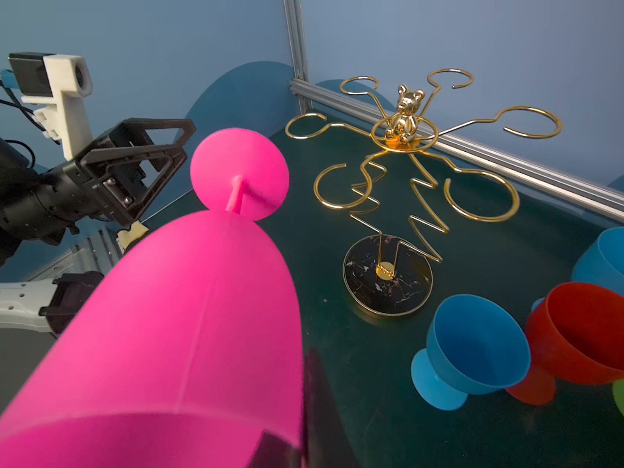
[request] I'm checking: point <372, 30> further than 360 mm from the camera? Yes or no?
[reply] Yes.
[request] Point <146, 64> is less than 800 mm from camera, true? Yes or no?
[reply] Yes.
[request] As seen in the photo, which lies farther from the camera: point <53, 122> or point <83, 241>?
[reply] Point <83, 241>.
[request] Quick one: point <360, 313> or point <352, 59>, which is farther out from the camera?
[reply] Point <352, 59>.
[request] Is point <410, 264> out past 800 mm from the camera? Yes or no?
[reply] No.
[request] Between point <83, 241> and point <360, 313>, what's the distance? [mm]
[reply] 727 mm.
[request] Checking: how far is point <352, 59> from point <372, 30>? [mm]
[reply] 94 mm.
